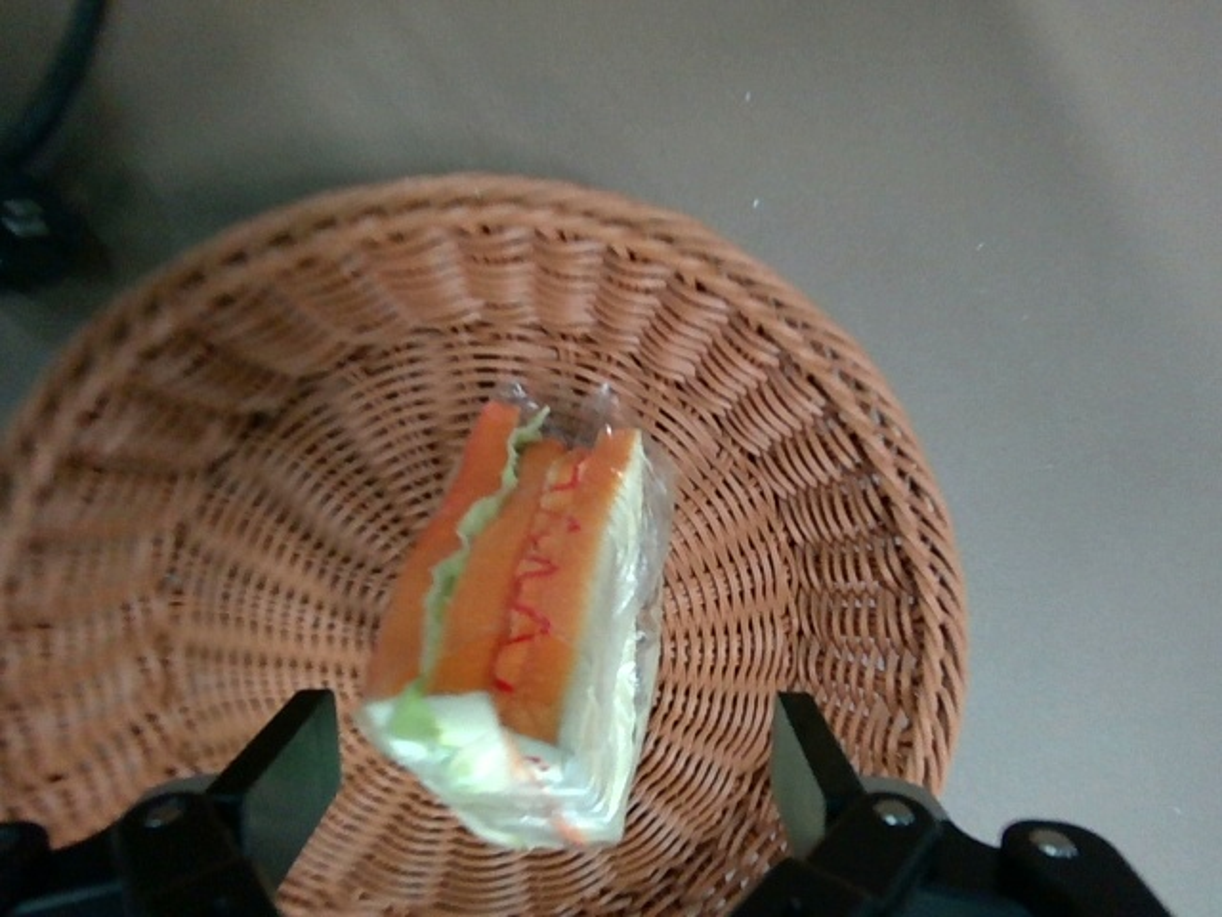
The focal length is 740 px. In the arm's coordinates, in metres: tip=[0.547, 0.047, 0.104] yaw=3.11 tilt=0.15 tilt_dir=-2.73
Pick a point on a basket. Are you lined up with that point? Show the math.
Basket: pixel (226, 463)
Spot straight below the gripper: (561, 705)
Offset right in the picture ~ -0.101 m
Offset up in the picture ~ 0.048 m
Picture right, in the arm's axes = (cos(yaw), sin(yaw)) = (cos(3.11), sin(3.11)) = (-1.000, 0.032)
Picture up, in the arm's axes = (-sin(yaw), cos(yaw)) = (-0.032, -1.000)
Move = offset right * picture right + offset up * picture up = -0.101 * (-1.000, 0.032) + 0.048 * (-0.032, -1.000) = (0.099, -0.051) m
Target = tip + move = (0.547, 0.047) + (0.099, -0.051) = (0.646, -0.004) m
Distance to move = sqrt(0.099**2 + (-0.051)**2) = 0.111 m
Lined up (within 0.02 m)? 0.111 >= 0.02, so no
